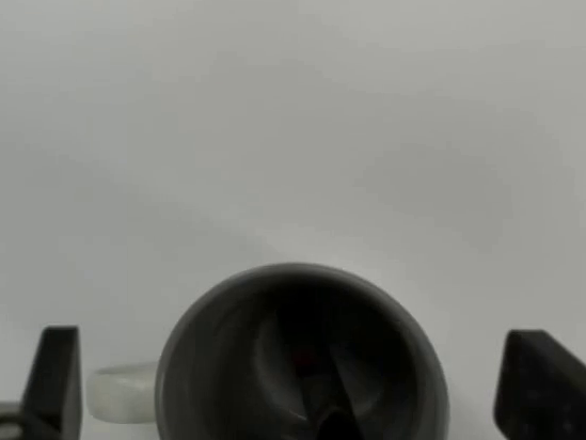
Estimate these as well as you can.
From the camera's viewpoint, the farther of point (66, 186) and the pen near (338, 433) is point (66, 186).
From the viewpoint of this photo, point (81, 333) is 369mm away.
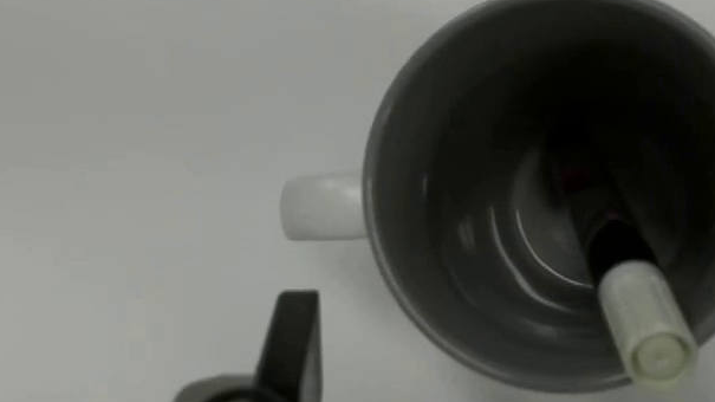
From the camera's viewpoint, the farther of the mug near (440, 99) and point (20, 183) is point (20, 183).
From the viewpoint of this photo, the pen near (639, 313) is 157mm away.
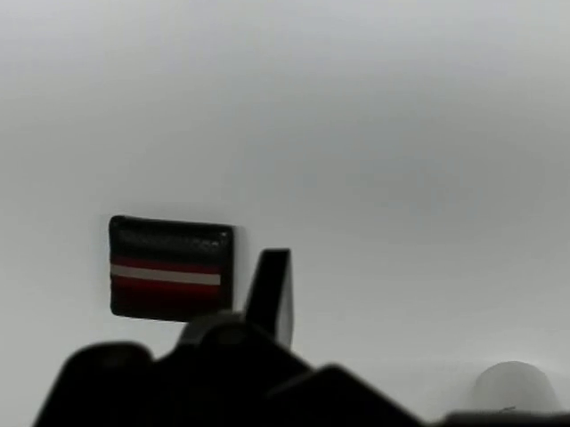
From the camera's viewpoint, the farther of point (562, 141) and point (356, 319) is point (356, 319).
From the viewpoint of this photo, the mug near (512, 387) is 524mm away.
